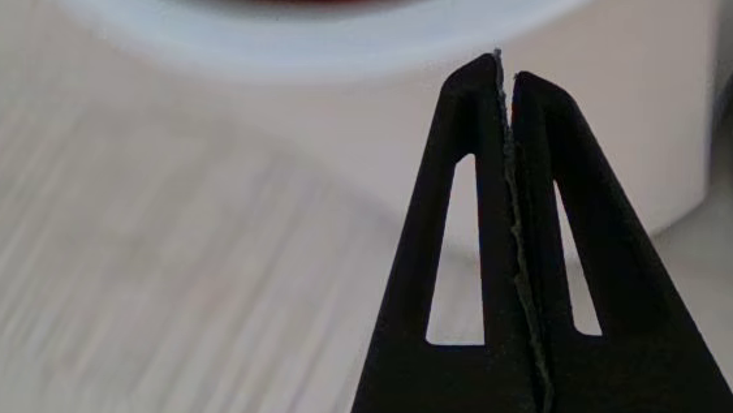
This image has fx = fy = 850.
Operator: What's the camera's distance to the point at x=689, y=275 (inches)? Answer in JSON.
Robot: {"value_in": 13.8}
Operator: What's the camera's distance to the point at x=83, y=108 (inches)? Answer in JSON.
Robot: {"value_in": 19.0}
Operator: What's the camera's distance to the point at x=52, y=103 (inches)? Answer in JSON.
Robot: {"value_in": 19.4}
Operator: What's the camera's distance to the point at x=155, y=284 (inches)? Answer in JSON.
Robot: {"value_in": 17.3}
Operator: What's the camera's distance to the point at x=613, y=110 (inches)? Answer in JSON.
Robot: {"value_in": 8.3}
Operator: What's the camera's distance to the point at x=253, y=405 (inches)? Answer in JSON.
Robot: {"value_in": 16.0}
